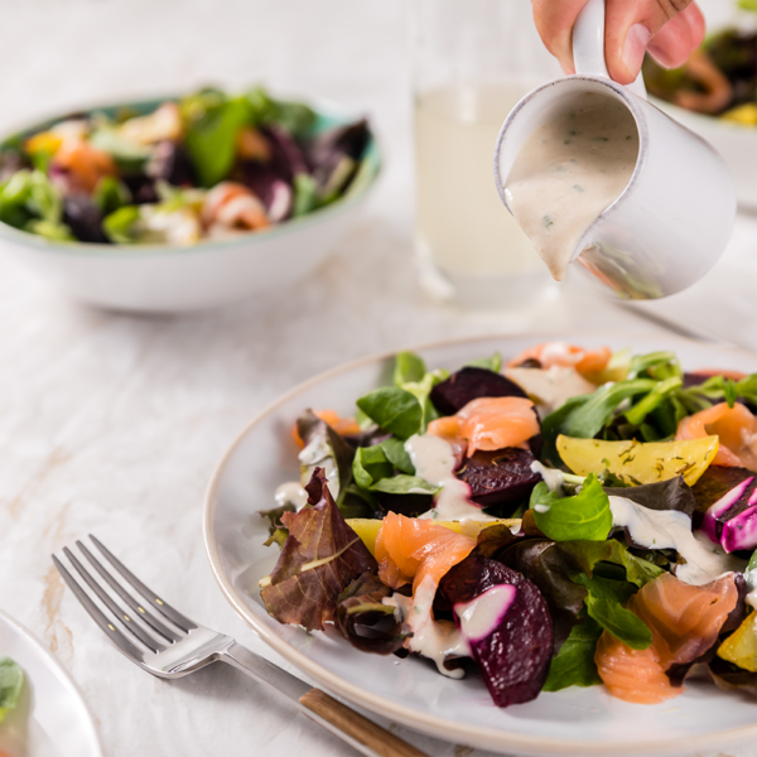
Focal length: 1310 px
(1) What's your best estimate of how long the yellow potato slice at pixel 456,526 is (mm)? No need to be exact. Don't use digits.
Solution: Sixty-two millimetres
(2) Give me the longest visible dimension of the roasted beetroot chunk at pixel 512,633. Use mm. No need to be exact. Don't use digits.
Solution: Fifty-two millimetres
